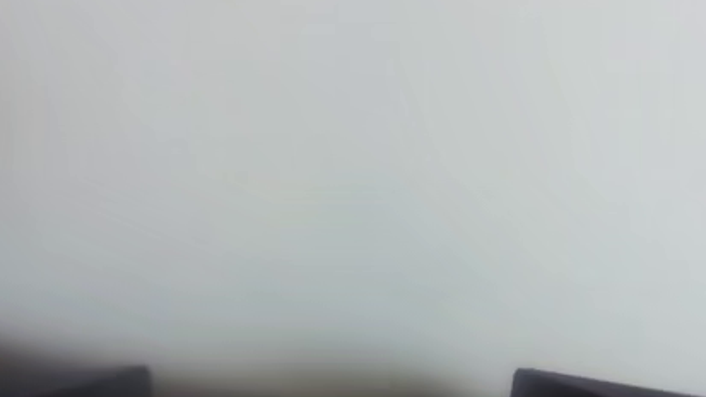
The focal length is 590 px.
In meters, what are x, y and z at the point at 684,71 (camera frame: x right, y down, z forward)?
(0.251, -0.099, 0.387)

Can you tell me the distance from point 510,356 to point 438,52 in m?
0.287

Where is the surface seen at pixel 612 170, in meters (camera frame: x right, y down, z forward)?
(0.202, -0.024, 0.427)

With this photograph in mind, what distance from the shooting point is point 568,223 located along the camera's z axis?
449 mm

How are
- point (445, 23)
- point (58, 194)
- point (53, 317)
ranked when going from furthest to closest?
1. point (53, 317)
2. point (58, 194)
3. point (445, 23)

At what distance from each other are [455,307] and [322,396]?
15.8 cm

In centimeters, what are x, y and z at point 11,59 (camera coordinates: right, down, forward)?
(-25.8, -11.0, 38.4)

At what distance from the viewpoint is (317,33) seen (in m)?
0.383

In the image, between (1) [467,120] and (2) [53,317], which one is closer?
(1) [467,120]

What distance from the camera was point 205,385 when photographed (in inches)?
20.97

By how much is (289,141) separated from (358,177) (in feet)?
0.187

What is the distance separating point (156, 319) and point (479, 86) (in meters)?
0.336

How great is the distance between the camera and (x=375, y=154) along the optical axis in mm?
425

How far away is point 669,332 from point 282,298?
0.370 meters

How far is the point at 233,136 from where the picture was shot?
1.372ft

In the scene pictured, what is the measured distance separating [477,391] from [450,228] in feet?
0.606

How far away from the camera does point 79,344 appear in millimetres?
513

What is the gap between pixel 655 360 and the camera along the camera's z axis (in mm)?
517

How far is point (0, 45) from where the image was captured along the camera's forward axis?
0.379m

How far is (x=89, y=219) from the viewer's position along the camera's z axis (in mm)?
450

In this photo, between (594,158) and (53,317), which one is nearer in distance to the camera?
(594,158)

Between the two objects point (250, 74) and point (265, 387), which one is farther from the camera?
point (265, 387)

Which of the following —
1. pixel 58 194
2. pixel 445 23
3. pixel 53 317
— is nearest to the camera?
pixel 445 23
